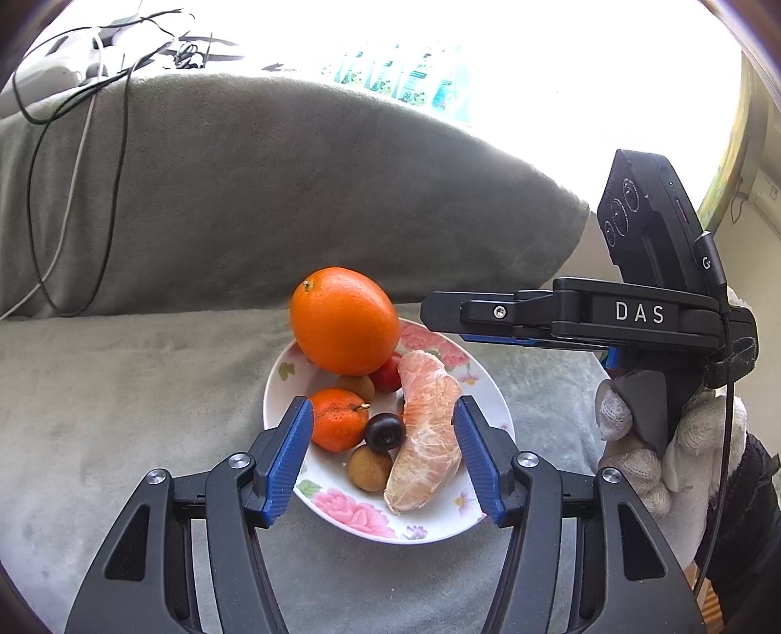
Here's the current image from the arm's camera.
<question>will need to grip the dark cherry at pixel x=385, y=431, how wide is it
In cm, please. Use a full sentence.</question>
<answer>In reality, the dark cherry at pixel x=385, y=431 is 2.4 cm wide.</answer>
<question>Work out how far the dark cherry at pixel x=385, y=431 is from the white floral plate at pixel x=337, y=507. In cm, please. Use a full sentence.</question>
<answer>The real-world distance between the dark cherry at pixel x=385, y=431 and the white floral plate at pixel x=337, y=507 is approximately 5.0 cm.</answer>
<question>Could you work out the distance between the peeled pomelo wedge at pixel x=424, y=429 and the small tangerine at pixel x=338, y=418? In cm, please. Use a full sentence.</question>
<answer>The Euclidean distance from the peeled pomelo wedge at pixel x=424, y=429 to the small tangerine at pixel x=338, y=418 measures 4.9 cm.</answer>
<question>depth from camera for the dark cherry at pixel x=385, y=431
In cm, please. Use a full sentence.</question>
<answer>From where the picture was taken, the dark cherry at pixel x=385, y=431 is about 15.8 cm away.</answer>
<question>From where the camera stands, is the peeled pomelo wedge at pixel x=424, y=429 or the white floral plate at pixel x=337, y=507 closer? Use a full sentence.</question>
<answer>Of the two, the peeled pomelo wedge at pixel x=424, y=429 and the white floral plate at pixel x=337, y=507, the one nearest the camera is the white floral plate.</answer>
